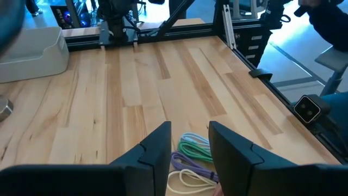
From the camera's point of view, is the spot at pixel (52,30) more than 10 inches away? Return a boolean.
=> true
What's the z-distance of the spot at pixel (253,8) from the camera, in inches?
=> About 70.5 inches.
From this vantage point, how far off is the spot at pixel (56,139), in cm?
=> Close to 33.4 centimeters.
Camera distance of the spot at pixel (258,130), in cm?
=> The camera is 35.4 centimeters from the spot at pixel (258,130).
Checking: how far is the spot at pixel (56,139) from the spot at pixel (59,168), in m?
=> Straight line: 0.367 meters.
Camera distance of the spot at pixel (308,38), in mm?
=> 2439 millimeters, roughly.
